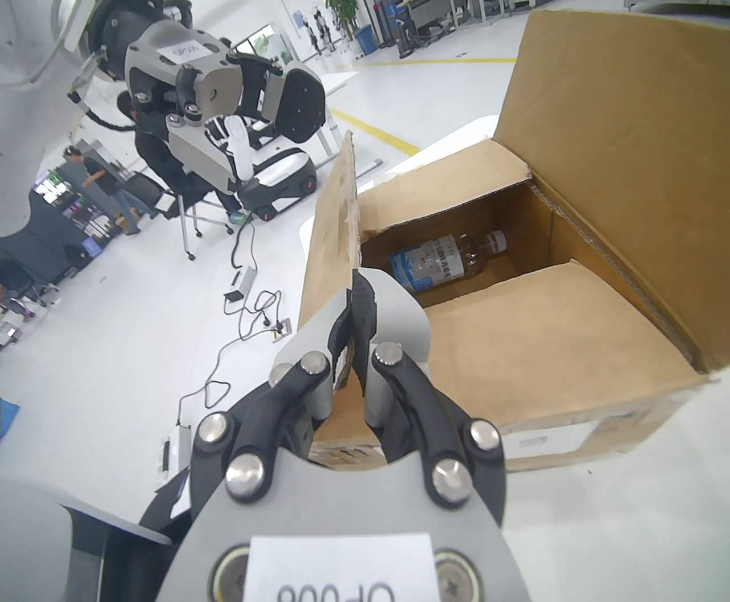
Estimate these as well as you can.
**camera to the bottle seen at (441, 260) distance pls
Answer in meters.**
0.329 meters.

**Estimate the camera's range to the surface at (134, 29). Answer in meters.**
0.165 meters.

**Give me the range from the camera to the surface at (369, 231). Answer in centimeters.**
27.9 centimeters.

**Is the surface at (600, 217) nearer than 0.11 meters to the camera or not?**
No.

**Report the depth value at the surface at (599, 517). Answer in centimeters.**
19.5 centimeters.

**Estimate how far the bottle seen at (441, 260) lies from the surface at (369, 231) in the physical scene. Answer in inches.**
4.2 inches.

